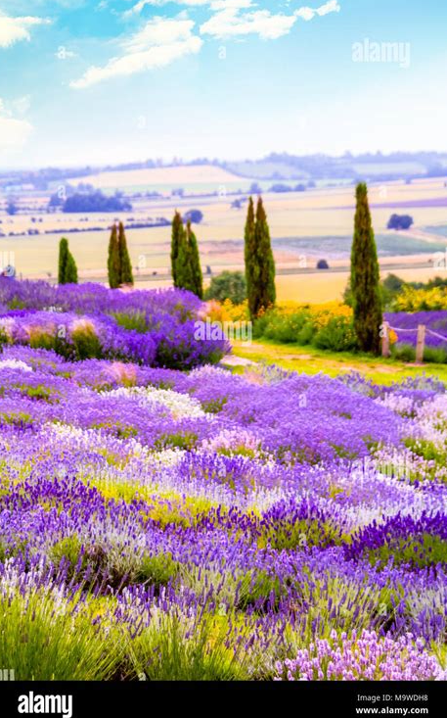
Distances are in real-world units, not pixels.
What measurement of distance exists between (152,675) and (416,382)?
7.24 meters

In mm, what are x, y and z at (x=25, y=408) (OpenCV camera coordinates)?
(-1616, 408, 6118)

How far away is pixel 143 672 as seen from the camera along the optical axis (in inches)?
99.0

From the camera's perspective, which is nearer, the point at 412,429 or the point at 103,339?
the point at 412,429

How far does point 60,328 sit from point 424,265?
21.0 meters

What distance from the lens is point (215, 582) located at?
120 inches

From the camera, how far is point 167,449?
5.54 meters

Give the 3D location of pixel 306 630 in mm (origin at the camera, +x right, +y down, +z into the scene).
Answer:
(299, 975, 2695)

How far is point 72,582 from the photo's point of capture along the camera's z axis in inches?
115

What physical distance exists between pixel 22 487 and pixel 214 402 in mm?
3567

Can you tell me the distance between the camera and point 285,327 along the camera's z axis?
54.1 ft

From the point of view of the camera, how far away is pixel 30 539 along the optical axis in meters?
3.27

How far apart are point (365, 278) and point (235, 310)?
6.90 metres

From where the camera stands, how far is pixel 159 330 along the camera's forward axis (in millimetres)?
10529

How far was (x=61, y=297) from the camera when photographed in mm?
12214

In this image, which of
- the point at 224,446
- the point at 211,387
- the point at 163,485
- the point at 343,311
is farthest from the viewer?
the point at 343,311

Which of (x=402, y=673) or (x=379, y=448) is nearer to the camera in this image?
(x=402, y=673)

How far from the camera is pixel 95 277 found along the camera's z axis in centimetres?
2827

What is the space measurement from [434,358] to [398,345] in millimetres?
783

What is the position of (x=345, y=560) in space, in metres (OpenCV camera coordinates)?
(0.57, 0.93, 3.46)

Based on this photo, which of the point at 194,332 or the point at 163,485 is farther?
the point at 194,332

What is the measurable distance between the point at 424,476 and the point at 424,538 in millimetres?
1972

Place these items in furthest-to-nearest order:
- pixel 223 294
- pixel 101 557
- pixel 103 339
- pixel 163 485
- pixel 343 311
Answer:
pixel 223 294 → pixel 343 311 → pixel 103 339 → pixel 163 485 → pixel 101 557
